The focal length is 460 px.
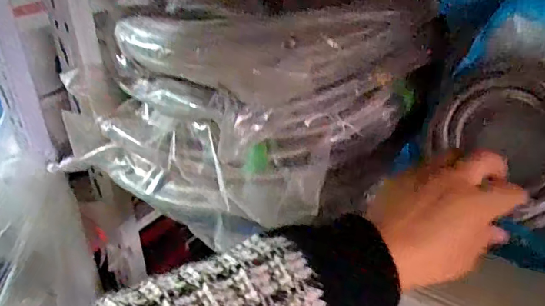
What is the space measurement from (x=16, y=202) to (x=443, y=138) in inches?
18.76

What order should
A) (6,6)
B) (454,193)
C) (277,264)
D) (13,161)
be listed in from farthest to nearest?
(13,161) > (6,6) > (454,193) > (277,264)

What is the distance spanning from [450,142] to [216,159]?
22.0 centimetres

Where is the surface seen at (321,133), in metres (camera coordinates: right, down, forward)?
(0.044, -0.018, 0.408)

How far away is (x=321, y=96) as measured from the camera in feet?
1.34

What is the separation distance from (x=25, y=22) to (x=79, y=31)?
91 mm

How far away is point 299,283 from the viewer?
27.1 centimetres

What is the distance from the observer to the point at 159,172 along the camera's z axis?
41.8cm

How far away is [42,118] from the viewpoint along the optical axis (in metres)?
0.56

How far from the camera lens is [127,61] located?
0.46 meters

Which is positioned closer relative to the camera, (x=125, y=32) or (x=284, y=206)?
(x=284, y=206)

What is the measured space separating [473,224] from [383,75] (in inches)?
6.93

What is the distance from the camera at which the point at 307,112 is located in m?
0.40

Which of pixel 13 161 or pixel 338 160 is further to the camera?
pixel 13 161

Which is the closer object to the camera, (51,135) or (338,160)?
(338,160)

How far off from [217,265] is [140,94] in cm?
25.1

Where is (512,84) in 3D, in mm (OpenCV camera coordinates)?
(221, -63, 418)

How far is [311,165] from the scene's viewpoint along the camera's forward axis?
38.5cm

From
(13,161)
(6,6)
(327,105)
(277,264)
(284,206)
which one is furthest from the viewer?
(13,161)

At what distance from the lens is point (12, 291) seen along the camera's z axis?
1.719 feet

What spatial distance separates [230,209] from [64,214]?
0.30 meters

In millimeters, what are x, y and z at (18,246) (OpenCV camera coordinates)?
(-294, 108, 526)

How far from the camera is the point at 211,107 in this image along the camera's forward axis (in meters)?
0.39
